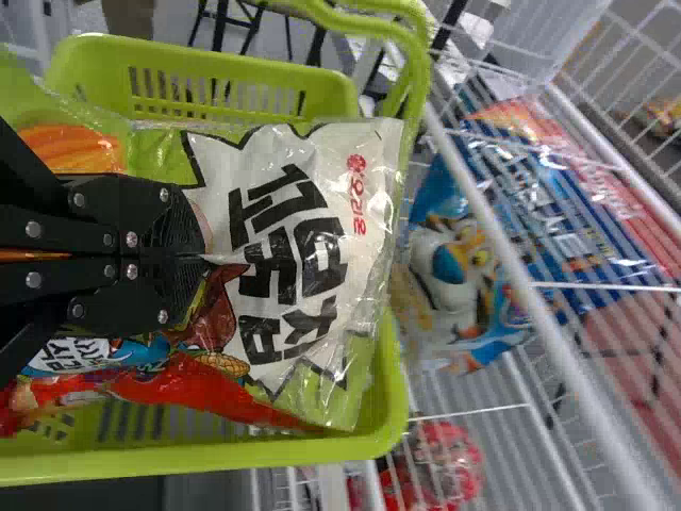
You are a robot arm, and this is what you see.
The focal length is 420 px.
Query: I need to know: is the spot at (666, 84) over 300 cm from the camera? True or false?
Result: False
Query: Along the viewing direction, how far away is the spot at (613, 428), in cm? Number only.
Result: 20.0
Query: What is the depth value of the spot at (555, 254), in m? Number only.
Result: 0.407
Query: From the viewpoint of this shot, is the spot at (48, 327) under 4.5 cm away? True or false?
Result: False
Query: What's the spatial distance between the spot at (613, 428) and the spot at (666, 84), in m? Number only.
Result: 1.668
